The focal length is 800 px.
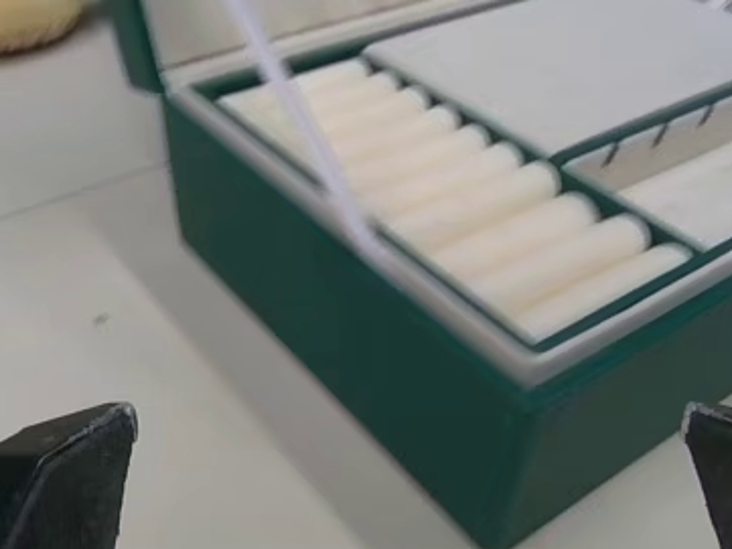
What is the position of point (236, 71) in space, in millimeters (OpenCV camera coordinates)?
(-43, -66, 271)

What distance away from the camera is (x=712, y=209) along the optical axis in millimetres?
246

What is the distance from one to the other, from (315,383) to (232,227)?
0.184 ft

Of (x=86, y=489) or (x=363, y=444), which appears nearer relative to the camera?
(x=86, y=489)

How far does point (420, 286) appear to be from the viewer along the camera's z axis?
18.7 centimetres

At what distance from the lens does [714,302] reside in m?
0.194

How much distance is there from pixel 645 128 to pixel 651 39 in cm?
6.9

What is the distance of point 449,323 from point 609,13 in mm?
199

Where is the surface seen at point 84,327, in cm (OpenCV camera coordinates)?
(-9.2, 1.7, 25.9)

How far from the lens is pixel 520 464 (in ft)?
0.569

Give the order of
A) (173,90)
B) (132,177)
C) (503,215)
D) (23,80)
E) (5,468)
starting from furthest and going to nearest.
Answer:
(23,80), (132,177), (173,90), (503,215), (5,468)

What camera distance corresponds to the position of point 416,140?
0.248 meters

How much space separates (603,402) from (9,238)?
0.221 meters

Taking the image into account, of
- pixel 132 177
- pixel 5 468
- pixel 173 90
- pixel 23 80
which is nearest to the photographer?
pixel 5 468

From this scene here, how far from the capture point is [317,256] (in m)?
0.217

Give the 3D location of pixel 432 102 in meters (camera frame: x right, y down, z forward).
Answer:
(0.021, -0.056, 0.270)

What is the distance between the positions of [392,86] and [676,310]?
128 millimetres

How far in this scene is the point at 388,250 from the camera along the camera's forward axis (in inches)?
7.75

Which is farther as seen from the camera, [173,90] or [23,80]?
[23,80]

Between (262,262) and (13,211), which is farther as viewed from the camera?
(13,211)

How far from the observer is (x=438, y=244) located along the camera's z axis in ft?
0.681

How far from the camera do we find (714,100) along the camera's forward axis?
272mm
